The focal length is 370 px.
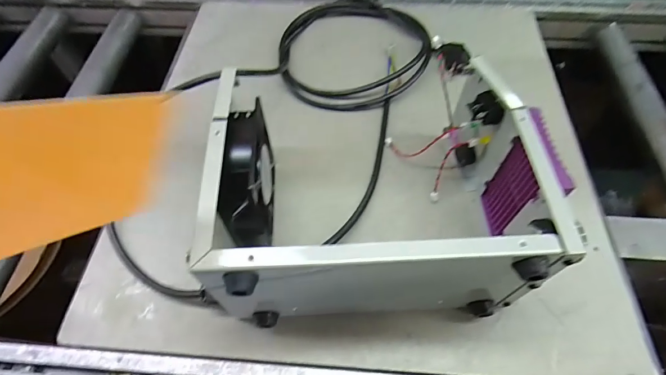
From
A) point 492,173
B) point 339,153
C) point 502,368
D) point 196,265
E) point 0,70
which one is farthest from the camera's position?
point 0,70

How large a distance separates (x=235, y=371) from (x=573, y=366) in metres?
0.33

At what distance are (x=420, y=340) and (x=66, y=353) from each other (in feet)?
1.18

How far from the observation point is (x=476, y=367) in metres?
0.37

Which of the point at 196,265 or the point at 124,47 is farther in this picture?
the point at 124,47

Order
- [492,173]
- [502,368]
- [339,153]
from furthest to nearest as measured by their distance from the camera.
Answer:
1. [339,153]
2. [492,173]
3. [502,368]

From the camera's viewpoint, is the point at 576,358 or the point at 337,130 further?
the point at 337,130

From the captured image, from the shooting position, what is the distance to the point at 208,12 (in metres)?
0.66

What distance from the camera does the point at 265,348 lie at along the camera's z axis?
0.38m

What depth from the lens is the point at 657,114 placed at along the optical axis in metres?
0.54

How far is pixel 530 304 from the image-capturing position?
394 mm

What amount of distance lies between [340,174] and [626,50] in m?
0.53

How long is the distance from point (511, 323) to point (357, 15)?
50.8cm

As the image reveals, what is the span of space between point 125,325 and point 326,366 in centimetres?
21.4

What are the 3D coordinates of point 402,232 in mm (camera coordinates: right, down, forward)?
(82, 53, 438)

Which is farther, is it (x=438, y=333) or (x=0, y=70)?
(x=0, y=70)

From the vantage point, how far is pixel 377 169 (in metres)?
0.48

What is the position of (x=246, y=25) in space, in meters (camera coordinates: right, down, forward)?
(-0.148, -0.278, 0.637)

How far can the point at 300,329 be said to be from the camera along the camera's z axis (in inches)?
15.52

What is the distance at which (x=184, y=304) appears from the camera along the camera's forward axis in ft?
1.32

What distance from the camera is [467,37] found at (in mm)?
637

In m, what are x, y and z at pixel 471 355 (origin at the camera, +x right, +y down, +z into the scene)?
(0.139, 0.168, 0.373)

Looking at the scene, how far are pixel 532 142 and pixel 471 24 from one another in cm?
41.2
